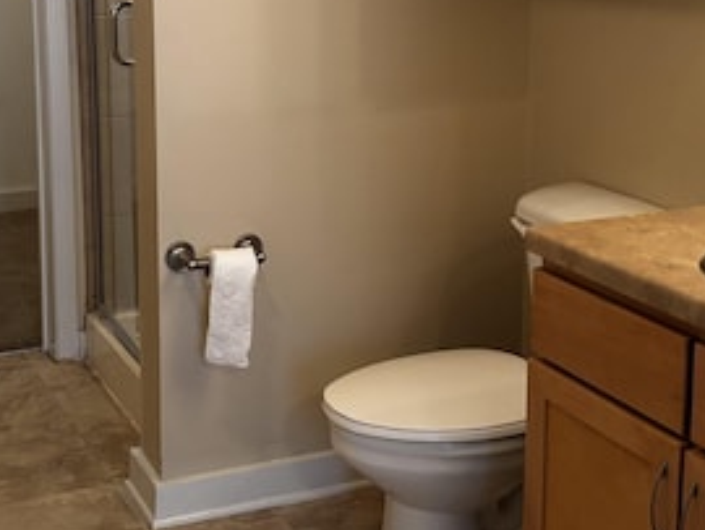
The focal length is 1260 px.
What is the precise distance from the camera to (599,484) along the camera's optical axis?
2.05 meters

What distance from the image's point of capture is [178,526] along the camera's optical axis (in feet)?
9.60

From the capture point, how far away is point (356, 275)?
3.00m

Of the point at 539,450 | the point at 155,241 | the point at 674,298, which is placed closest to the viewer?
the point at 674,298

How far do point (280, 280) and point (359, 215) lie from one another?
0.79 feet

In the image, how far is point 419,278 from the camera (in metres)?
3.07

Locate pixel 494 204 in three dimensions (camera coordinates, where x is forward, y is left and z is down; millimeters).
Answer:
(3119, -345, -150)

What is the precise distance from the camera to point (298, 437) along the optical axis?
120 inches

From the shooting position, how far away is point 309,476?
121 inches

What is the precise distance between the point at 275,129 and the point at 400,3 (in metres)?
0.42

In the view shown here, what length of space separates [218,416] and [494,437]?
2.44 feet

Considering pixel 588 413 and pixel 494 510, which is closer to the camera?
pixel 588 413

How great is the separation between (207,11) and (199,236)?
497mm

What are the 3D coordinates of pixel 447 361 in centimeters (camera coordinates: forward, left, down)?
(279, -20, 20)

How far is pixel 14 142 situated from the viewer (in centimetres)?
566

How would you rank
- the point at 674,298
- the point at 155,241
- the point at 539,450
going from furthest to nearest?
the point at 155,241 > the point at 539,450 > the point at 674,298

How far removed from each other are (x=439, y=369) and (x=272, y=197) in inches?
20.8

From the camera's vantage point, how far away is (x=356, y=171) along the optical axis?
2.93 metres

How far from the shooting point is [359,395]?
2.60 m

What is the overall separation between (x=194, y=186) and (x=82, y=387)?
3.89 feet

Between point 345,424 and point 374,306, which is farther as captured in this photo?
point 374,306

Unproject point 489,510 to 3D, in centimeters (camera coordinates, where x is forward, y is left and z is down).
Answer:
(282, -29, 52)

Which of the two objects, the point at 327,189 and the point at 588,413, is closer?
the point at 588,413
